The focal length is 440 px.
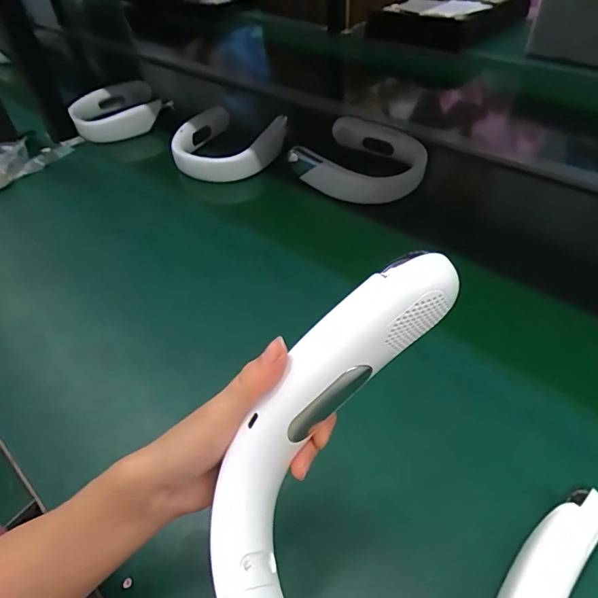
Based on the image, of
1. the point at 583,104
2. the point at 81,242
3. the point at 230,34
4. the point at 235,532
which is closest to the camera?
the point at 235,532

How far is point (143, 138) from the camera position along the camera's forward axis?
91.5 cm

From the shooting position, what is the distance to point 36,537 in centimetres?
29.1

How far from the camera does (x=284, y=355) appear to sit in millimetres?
229

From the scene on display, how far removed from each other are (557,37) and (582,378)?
3.263 ft

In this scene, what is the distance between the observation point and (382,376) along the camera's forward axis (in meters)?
0.490

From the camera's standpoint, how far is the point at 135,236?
0.645m

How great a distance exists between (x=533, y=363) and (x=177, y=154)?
0.645 metres

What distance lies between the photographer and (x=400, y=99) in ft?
5.754

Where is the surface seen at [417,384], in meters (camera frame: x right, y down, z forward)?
(0.132, 0.095, 0.487)

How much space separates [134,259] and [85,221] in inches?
5.34

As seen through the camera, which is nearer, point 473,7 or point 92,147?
point 92,147

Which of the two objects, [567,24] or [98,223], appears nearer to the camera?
[98,223]

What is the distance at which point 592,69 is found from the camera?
3.502ft

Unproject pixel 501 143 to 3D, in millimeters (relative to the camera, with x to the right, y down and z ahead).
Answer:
(773, -594, 1673)

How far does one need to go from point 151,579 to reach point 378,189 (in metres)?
0.594

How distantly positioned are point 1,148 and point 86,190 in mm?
183

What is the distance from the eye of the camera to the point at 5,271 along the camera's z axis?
24.38 inches

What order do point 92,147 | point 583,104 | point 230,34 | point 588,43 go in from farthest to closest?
point 230,34
point 583,104
point 588,43
point 92,147

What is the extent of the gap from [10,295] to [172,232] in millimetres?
232

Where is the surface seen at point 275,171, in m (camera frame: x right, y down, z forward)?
(-0.042, -0.228, 0.782)

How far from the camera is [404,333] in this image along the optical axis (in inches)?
9.40

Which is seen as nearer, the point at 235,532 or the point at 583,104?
the point at 235,532
